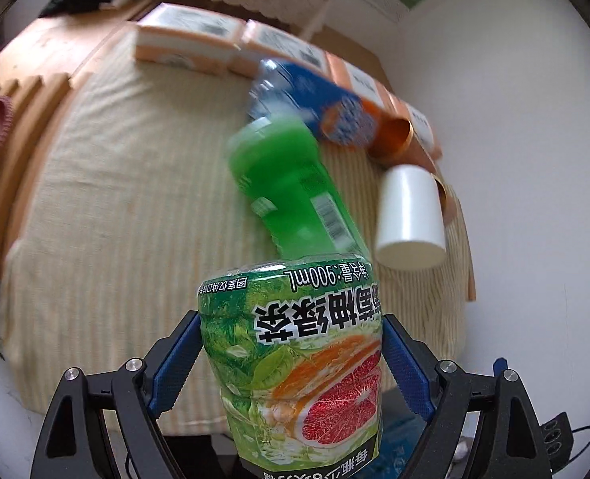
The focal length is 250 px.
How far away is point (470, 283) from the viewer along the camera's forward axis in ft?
1.38

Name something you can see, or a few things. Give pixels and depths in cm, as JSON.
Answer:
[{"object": "tea bottle", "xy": [298, 373], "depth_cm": 7.5}]

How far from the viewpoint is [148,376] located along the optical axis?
0.202ft

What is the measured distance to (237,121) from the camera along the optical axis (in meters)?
0.21

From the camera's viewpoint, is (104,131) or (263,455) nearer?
(263,455)

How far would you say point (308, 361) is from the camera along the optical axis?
76 mm

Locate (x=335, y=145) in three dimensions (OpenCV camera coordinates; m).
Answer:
(0.047, -0.109, 0.268)

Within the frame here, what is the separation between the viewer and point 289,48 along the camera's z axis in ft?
0.71

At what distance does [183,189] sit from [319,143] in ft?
0.51

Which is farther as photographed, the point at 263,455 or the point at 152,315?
the point at 152,315

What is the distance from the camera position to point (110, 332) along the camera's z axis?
11.6cm

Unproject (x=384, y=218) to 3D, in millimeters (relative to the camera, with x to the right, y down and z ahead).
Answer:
(86, -21, 225)

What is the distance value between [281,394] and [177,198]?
0.486ft

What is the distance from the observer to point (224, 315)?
3.28 inches

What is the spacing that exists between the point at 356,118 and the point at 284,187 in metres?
0.13

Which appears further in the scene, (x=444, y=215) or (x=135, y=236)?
(x=444, y=215)

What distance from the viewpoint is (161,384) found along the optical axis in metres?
0.06

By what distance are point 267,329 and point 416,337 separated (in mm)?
251
